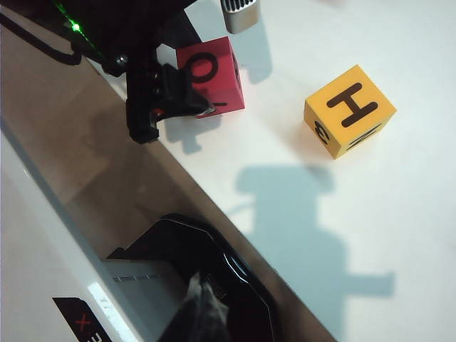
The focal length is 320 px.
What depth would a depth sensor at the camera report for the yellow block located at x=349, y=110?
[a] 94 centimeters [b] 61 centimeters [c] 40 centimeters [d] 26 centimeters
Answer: [d]
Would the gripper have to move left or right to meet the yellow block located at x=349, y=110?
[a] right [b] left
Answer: [a]
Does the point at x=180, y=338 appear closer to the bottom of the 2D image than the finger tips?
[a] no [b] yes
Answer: [b]
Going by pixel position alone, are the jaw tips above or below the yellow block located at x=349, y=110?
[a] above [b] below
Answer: [b]
